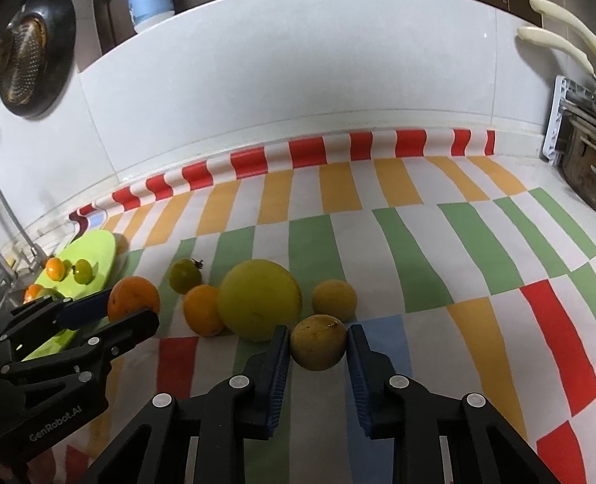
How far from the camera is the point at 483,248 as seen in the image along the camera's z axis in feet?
0.589

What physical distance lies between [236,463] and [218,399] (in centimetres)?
2.5

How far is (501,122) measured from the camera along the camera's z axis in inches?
11.12

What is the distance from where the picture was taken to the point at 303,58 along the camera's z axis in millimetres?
255

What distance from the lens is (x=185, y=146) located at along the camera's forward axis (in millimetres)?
323

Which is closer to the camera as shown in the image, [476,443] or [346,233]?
[476,443]

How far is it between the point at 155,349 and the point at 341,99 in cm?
32.9

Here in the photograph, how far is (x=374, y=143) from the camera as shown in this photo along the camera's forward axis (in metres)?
0.302

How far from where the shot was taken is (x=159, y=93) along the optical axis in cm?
26.7

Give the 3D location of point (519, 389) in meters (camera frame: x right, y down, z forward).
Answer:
(0.130, 0.085, 0.093)

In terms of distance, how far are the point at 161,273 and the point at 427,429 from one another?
0.243 m

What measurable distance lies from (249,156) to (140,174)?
7.21 inches

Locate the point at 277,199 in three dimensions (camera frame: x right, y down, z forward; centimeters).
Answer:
(-2.2, -4.5, 27.9)

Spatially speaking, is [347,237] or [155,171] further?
[155,171]

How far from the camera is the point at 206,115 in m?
0.297

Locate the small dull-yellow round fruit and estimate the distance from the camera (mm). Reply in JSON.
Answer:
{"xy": [318, 342], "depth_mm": 105}

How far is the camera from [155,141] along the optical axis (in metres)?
0.312

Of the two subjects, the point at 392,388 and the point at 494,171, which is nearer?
the point at 392,388
